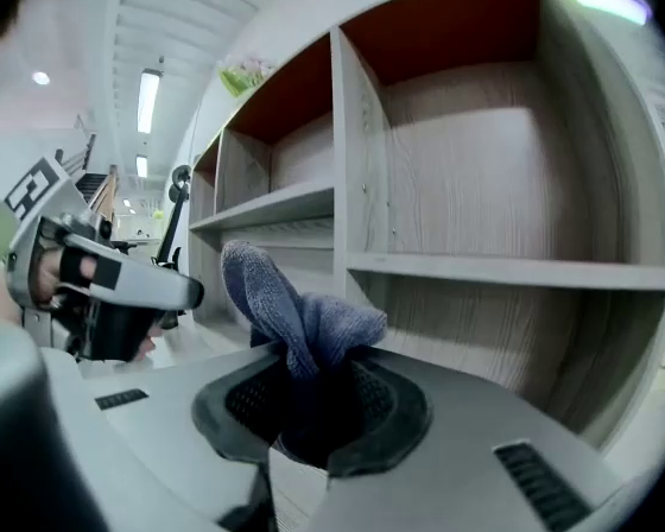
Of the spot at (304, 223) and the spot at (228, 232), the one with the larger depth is the spot at (228, 232).
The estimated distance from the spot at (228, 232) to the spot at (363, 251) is 52.4 centimeters.
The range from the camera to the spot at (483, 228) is 17.4 centimeters.
